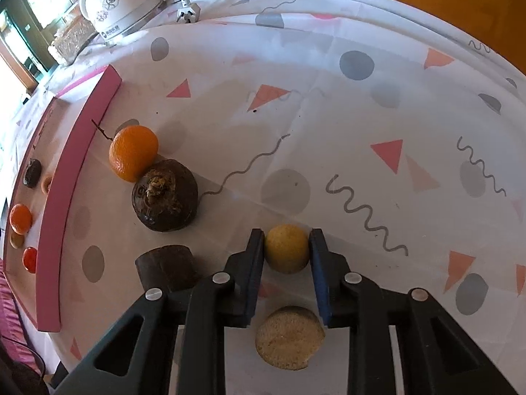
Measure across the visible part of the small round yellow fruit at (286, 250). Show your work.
Physical size ≈ 2.7 cm
Opposite edges: (285, 223), (288, 274)
Size in the image = √((288 - 285)² + (274 - 223)²) = 51 px
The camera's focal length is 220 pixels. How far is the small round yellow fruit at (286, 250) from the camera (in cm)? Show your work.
Distance = focal length × physical size / size in the image = 220 × 2.7 / 51 = 11.6 cm
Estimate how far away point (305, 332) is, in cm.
8.5
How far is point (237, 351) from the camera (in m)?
0.098
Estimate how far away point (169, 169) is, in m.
0.124
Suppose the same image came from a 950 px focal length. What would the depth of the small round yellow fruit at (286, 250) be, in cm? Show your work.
Distance = focal length × physical size / size in the image = 950 × 2.7 / 51 = 50.3 cm
